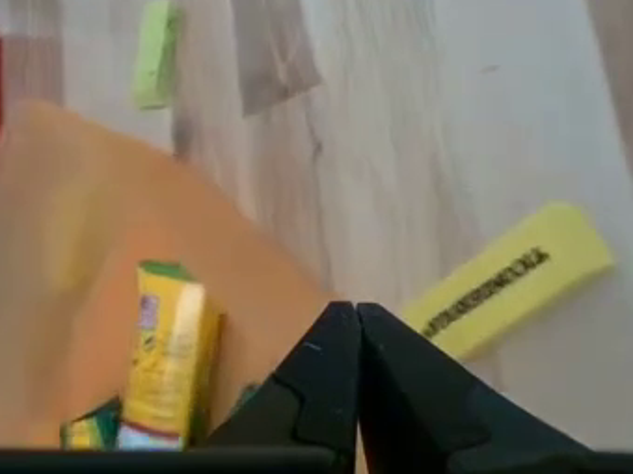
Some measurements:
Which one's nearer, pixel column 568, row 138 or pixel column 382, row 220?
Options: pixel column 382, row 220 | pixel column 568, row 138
pixel column 568, row 138
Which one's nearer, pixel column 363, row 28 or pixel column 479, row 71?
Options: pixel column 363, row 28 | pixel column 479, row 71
pixel column 479, row 71
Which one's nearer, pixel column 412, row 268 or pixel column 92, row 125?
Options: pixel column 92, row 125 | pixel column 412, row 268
pixel column 412, row 268
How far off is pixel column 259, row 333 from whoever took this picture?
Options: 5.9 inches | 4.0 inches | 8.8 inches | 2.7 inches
8.8 inches
